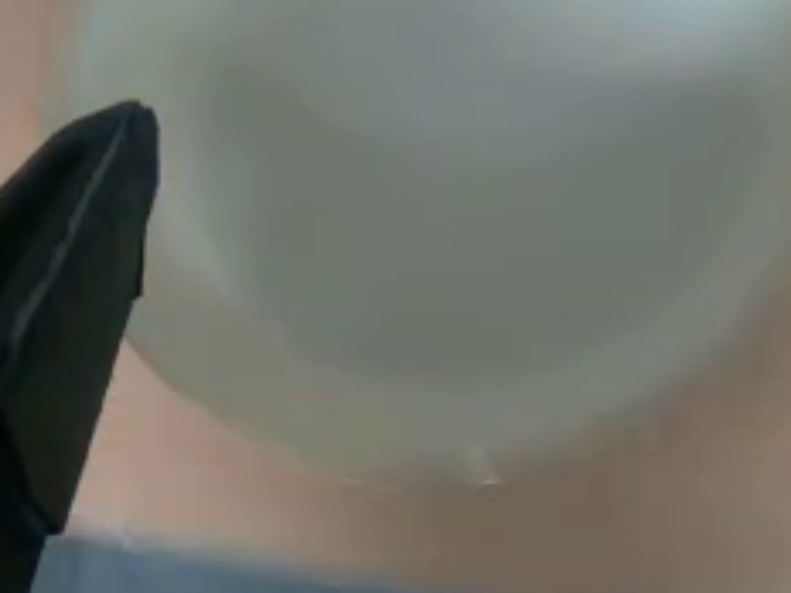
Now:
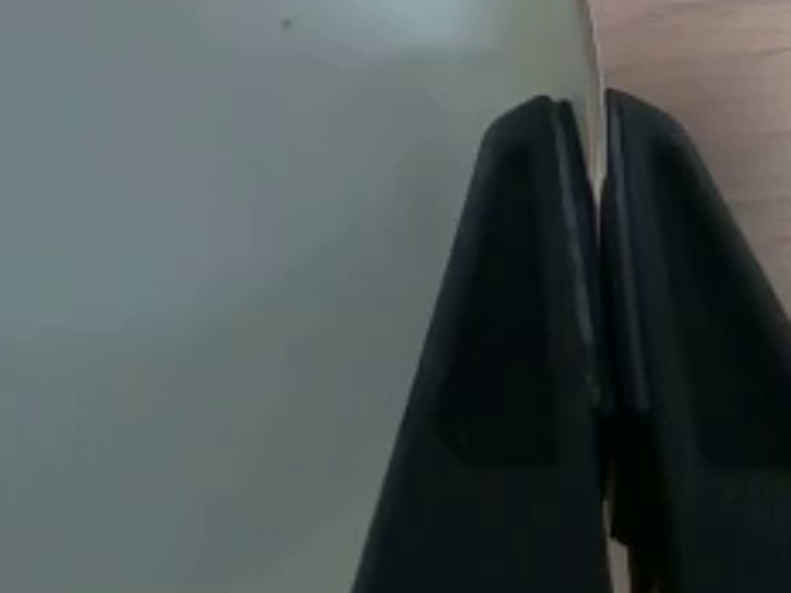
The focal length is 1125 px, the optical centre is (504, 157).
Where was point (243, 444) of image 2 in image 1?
[593, 278]
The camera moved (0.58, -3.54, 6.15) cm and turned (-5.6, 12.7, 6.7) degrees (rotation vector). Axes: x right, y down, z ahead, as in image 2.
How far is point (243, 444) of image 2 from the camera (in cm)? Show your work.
In image 1: (593, 278)
Lens distortion: small
Without the rotation = (593, 278) rotated by (5.6, -12.7, -6.7) degrees = (350, 171)
Shift in y = 171 - 444 = -273 px
Pixels from centre = 171 - 157 = 14 px
Depth = (focal length * move down - pixels from centre * move ahead) / shift = (1125 * (-3.54) - 14 * 6.15) / (-273) = (-3982.5 - 86.1) / (-273) = -4068.6 / (-273) = 14.9 cm
